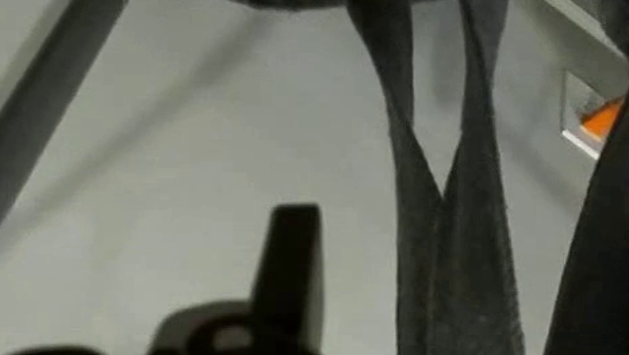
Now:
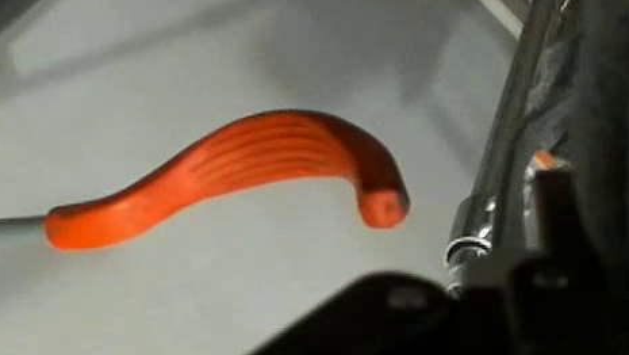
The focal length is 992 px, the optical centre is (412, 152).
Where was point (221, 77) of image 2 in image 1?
[243, 143]
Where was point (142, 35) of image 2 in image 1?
[147, 118]
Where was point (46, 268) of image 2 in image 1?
out of view
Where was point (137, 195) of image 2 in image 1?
out of view
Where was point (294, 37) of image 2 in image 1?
[311, 67]
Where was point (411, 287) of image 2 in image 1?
on the gripper
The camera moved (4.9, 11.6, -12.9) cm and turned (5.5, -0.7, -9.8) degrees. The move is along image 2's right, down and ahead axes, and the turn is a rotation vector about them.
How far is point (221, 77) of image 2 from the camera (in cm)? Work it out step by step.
Same point in image 1: (243, 143)
Lens distortion: small
Without the rotation = (243, 143) rotated by (-5.5, 0.7, 9.8) degrees = (251, 210)
Shift in y = 210 - 77 = 133 px
Pixels from centre = 210 - 152 = 58 px
Depth = (focal length * move down - pixels from centre * move ahead) / shift = (992 * 11.6 - 58 * (-12.9)) / 133 = (11507.2 - (-748.2)) / 133 = 12255.4 / 133 = 92.1 cm
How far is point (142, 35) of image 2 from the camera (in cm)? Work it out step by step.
Same point in image 1: (147, 118)
Lens distortion: small
Without the rotation = (147, 118) rotated by (-5.5, 0.7, 9.8) degrees = (162, 169)
Shift in y = 169 - 35 = 134 px
Pixels from centre = 169 - 152 = 17 px
Depth = (focal length * move down - pixels from centre * move ahead) / shift = (992 * 11.6 - 17 * (-12.9)) / 134 = (11507.2 - (-219.3)) / 134 = 11726.5 / 134 = 87.5 cm
